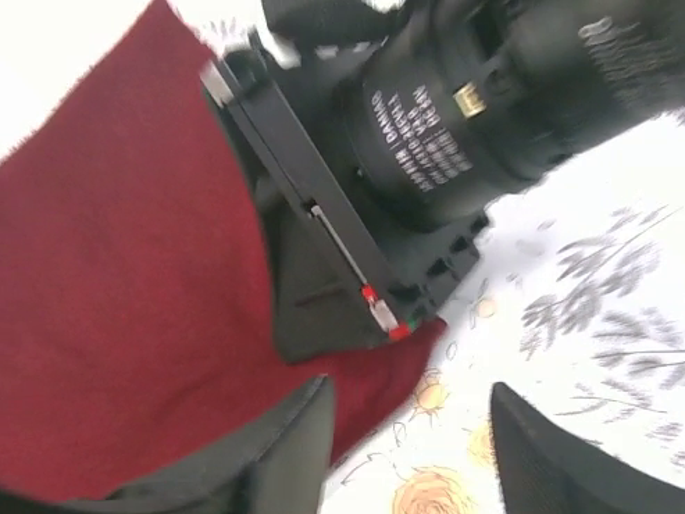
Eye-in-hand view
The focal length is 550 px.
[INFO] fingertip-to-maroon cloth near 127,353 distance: 5.8 inches
